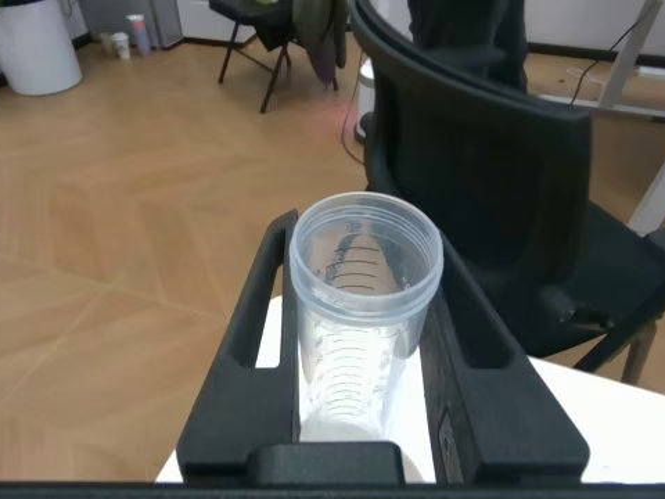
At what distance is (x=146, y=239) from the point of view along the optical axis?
140.3 centimetres

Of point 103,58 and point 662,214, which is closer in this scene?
point 662,214

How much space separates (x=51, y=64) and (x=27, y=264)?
1313mm

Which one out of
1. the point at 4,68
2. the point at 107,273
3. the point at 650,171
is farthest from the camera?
the point at 4,68

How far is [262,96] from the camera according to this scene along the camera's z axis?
2164 millimetres

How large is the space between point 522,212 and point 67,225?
1.44 meters

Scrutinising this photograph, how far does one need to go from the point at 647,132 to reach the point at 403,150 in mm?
1790

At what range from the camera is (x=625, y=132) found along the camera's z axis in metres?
1.97

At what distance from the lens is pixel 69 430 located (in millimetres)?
946

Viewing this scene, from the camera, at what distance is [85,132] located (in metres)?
1.89

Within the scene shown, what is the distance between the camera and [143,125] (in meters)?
1.94

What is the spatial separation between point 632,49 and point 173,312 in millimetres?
2113

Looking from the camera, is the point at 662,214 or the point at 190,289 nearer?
the point at 190,289

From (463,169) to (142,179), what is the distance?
1391 mm

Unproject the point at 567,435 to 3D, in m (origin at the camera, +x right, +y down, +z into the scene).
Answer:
(0.041, 0.033, 0.079)

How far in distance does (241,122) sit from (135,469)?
1467 mm

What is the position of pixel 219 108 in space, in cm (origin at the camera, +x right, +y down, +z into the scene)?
(-52.6, -65.4, 205.9)

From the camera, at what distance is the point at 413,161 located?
0.70 meters

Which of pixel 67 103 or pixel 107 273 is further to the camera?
pixel 67 103

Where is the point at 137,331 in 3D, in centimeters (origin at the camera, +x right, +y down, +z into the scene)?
(-50.6, 21.4, 114.2)

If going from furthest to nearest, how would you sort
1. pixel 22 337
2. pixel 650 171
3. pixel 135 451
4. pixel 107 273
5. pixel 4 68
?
pixel 4 68, pixel 650 171, pixel 107 273, pixel 22 337, pixel 135 451

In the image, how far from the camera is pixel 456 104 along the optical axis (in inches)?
16.90

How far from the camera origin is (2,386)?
102.1cm
